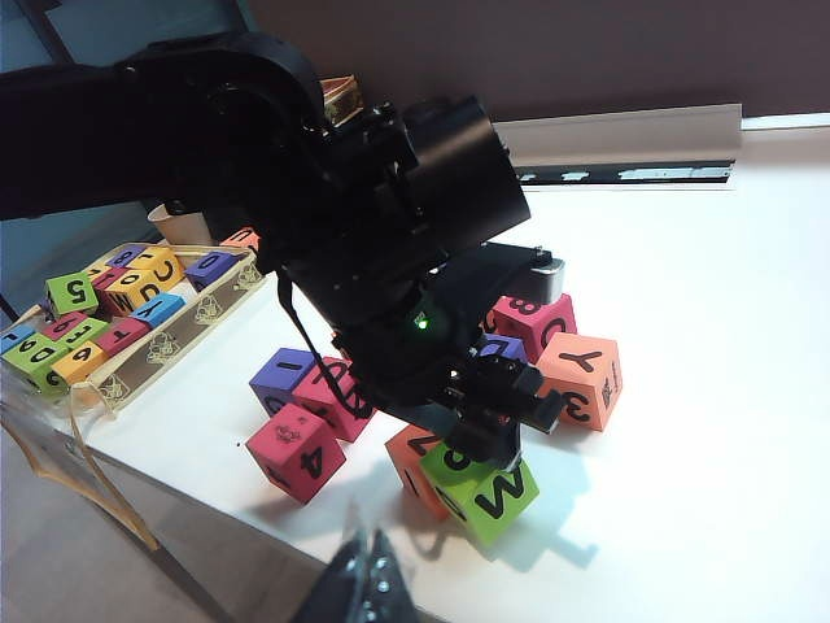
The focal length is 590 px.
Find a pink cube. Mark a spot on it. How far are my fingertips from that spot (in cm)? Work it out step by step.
Where the fingertips would meet: pixel (367, 539), depth ≈ 9.6 cm
Pink cube: pixel (295, 448), depth ≈ 46.1 cm
Forward = object depth - fingertip depth = 46.1 - 9.6 = 36.5 cm
Right of the fingertips ≈ -9.1 cm
Down from the fingertips ≈ 7.1 cm
Straight-line distance = √(forward² + right² + down²) = √(36.5² + (-9.1)² + 7.1²) = 38.3 cm
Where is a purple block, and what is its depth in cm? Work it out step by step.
Position in the image: (217, 262)
Opposite edges: (191, 281), (230, 254)
Size in pixels = √((230 - 191)² + (281 - 254)²) = 47 px
Physical size ≈ 6.2 cm
Distance from the camera = focal length × physical size / size in pixels = 590 × 6.2 / 47 = 77.8 cm
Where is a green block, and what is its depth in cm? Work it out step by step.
Position in the image: (70, 292)
Opposite edges: (66, 276), (75, 310)
Size in pixels = √((75 - 66)² + (310 - 276)²) = 35 px
Physical size ≈ 5.0 cm
Distance from the camera = focal length × physical size / size in pixels = 590 × 5.0 / 35 = 84.3 cm
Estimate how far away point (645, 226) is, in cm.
65.6
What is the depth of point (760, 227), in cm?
59.4
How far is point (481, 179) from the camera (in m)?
0.24
